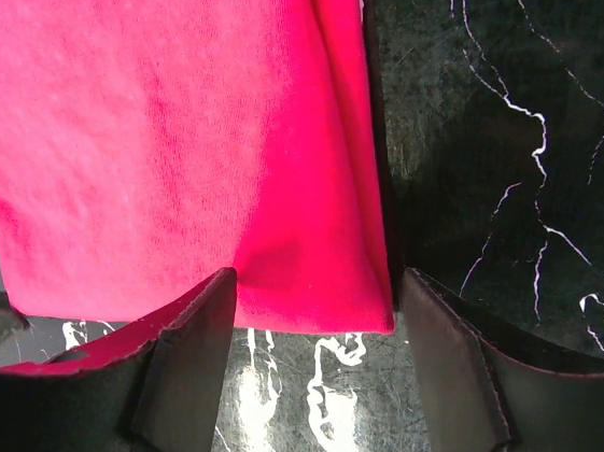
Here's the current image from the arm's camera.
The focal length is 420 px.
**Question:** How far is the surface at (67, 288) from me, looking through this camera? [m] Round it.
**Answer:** Somewhere near 0.21 m.

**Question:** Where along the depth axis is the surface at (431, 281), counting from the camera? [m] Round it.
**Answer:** It's roughly 0.13 m from the lens.

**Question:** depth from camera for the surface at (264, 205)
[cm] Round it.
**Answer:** 15 cm from the camera.

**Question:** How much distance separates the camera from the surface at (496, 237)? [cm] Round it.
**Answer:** Maybe 13 cm.

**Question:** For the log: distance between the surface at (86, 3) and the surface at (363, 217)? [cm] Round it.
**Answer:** I'd say 13 cm.

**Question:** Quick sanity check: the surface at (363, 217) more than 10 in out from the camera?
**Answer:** no

